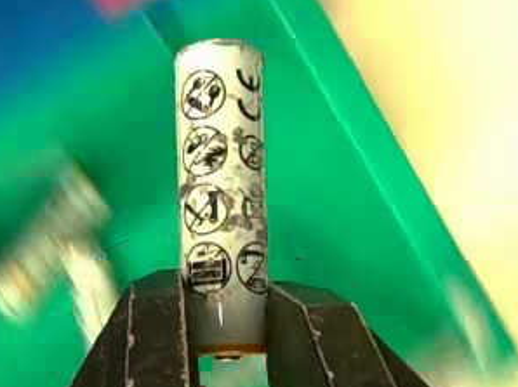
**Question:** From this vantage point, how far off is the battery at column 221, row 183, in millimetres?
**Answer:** That's 101 millimetres.

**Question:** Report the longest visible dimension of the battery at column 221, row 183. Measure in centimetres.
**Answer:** That's around 4.8 centimetres.

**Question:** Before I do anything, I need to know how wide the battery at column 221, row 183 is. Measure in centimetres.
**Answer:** Probably around 1.3 centimetres.

